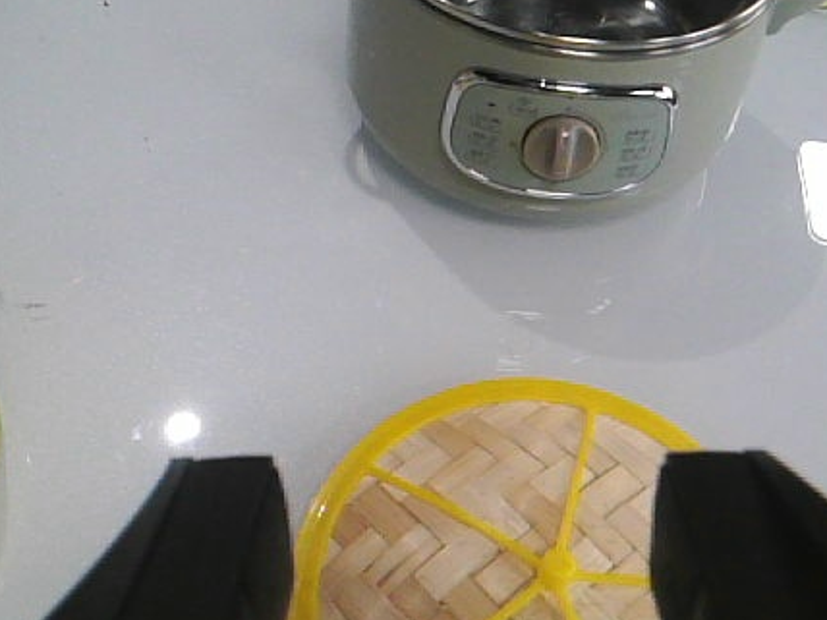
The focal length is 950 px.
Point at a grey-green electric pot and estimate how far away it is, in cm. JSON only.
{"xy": [543, 89], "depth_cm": 47.2}
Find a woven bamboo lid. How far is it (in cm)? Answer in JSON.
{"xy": [476, 615], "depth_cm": 38.7}
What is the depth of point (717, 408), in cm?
50.5
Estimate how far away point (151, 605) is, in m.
0.09
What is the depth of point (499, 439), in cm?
45.1
